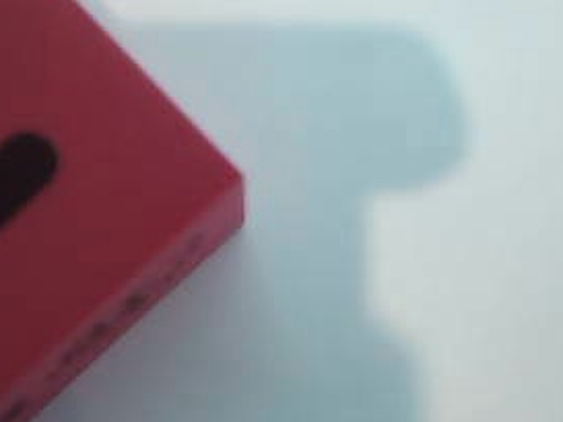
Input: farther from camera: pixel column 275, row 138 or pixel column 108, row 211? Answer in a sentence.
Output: Between pixel column 108, row 211 and pixel column 275, row 138, the one that lies farther from the camera is pixel column 275, row 138.
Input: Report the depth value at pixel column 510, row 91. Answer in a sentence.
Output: The z-distance from the camera to pixel column 510, row 91 is 14.6cm.
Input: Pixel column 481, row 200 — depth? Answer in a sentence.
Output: Seen from the camera, pixel column 481, row 200 lies at a depth of 14.3cm.
